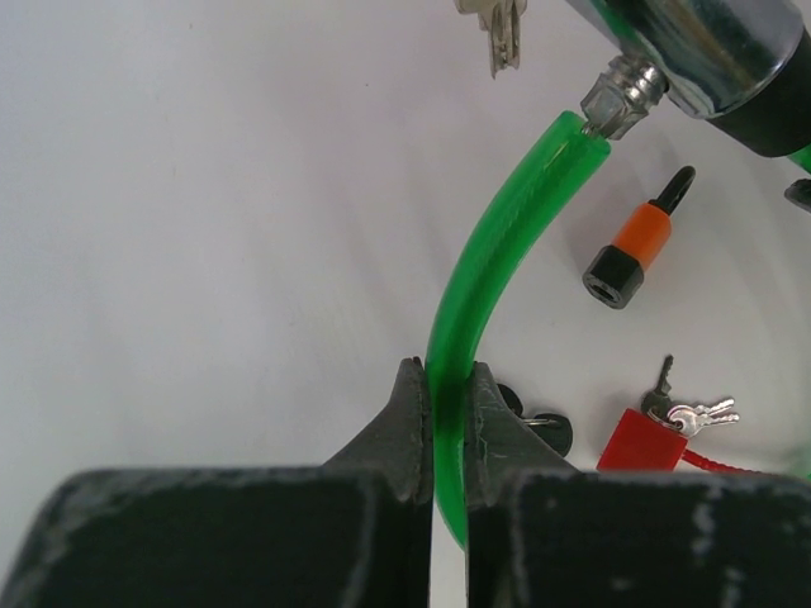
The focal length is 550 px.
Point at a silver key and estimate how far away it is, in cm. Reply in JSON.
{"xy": [693, 417], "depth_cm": 26.1}
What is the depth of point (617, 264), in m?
0.236
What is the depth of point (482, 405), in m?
0.107
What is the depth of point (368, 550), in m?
0.036
